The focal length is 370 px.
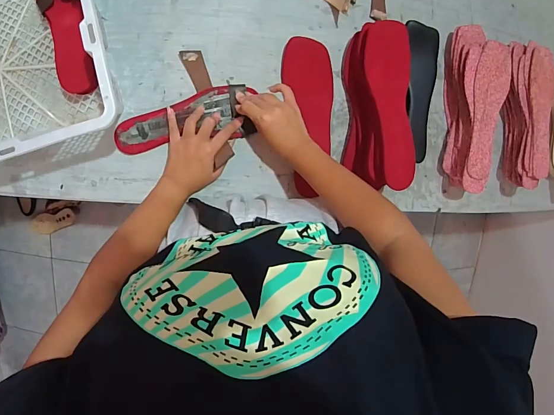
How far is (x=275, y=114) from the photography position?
18.89 inches

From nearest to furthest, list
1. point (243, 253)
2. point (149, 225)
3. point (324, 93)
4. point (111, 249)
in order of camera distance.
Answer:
point (243, 253)
point (111, 249)
point (149, 225)
point (324, 93)

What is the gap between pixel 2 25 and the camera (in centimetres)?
44.6

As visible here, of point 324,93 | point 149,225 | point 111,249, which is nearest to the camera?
point 111,249

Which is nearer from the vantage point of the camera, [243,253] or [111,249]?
[243,253]

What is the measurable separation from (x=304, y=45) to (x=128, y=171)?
341 millimetres

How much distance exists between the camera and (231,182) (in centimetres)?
56.4

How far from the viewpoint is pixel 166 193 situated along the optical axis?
1.548ft

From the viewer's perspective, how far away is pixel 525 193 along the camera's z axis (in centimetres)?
65.8

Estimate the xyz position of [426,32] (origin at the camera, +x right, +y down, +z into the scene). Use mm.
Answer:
(273, -284, 542)

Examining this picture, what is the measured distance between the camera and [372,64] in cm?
48.9

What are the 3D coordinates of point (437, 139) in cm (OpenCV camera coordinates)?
(29.7, -11.2, 61.5)

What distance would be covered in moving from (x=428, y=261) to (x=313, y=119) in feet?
1.000

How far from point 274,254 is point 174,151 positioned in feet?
0.966

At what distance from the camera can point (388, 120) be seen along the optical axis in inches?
19.45

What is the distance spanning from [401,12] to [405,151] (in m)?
0.268

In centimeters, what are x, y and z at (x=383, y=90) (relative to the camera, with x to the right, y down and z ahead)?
(15.9, -16.1, 49.2)

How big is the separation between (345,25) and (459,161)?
0.307 meters

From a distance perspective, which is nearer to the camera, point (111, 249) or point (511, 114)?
point (111, 249)

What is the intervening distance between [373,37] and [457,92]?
195 millimetres

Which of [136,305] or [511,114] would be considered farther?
[511,114]

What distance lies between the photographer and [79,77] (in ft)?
1.480

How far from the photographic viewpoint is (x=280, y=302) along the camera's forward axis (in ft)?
0.786
